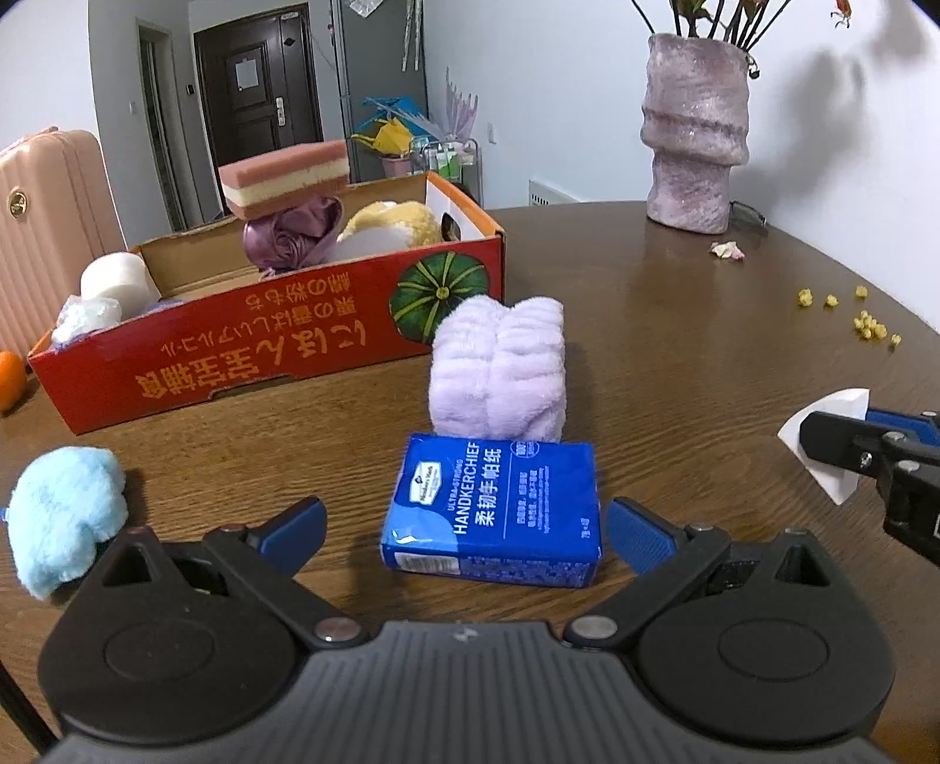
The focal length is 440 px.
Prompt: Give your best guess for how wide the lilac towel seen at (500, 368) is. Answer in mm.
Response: Best guess: 54 millimetres.

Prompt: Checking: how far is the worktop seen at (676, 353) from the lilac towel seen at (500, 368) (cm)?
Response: I get 14.9 centimetres.

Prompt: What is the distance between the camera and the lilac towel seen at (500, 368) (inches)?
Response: I'd estimate 6.9 inches.

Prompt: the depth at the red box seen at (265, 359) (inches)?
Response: It's roughly 9.4 inches from the lens.

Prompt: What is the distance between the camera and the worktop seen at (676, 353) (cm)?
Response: Its depth is about 26.0 centimetres.

